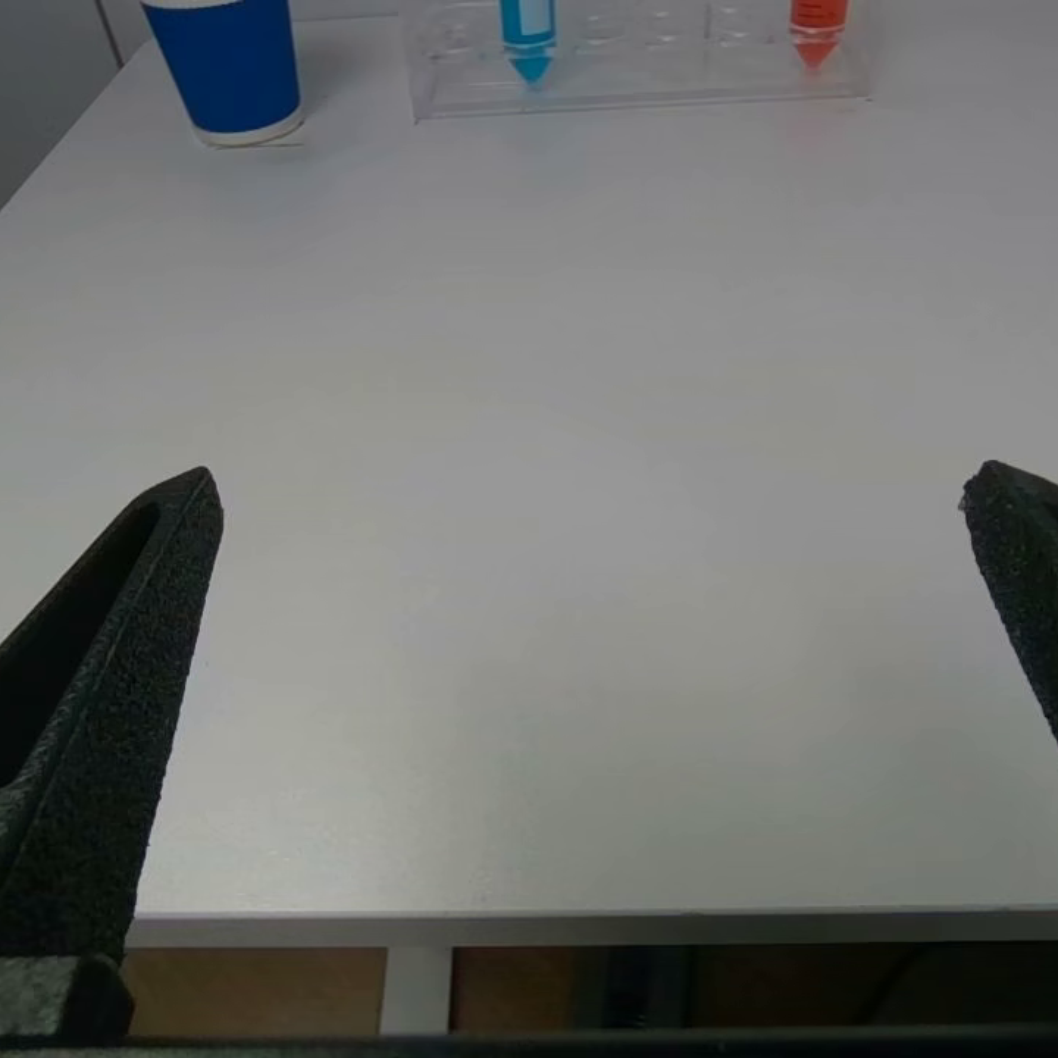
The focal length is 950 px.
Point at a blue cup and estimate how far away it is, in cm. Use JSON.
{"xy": [228, 49], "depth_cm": 46.3}
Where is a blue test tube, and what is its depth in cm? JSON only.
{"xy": [529, 60], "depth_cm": 51.2}
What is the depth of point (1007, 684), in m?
0.25
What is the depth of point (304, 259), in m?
0.42
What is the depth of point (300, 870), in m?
0.23
